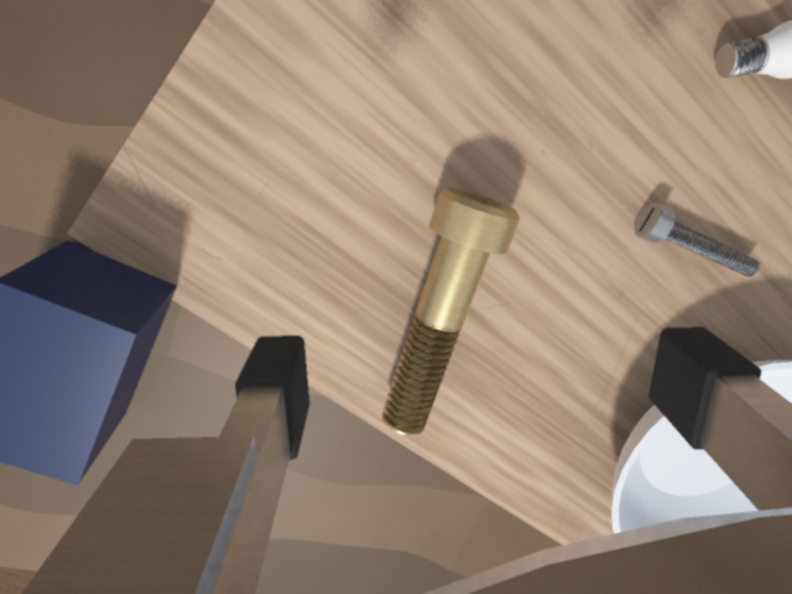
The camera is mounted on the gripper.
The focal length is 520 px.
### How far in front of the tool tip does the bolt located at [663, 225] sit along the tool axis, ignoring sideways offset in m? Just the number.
0.099

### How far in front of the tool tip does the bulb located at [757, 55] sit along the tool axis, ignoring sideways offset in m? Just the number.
0.100

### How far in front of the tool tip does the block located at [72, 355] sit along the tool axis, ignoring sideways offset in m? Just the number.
0.056

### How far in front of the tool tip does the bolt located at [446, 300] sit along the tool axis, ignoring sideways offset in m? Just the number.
0.084

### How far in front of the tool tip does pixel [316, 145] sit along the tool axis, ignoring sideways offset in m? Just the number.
0.105

